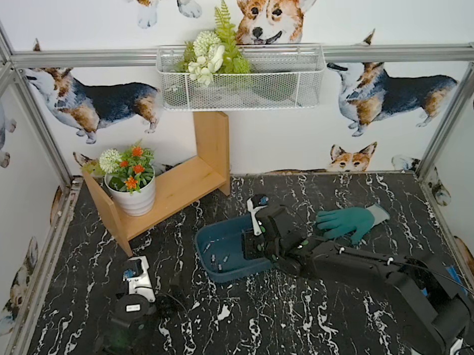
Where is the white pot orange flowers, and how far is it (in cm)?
(130, 179), 94.4 cm
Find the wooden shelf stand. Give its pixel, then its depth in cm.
(191, 179), 114.5 cm
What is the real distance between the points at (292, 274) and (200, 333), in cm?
32.0
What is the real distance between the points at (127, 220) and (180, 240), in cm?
16.0
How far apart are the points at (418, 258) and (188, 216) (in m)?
0.719
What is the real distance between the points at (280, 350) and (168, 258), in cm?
38.6
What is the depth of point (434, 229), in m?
1.104
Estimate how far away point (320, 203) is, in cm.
117.2
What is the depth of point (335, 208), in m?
1.154
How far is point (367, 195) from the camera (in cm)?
119.0
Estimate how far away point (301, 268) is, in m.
0.708
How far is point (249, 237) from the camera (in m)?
0.860
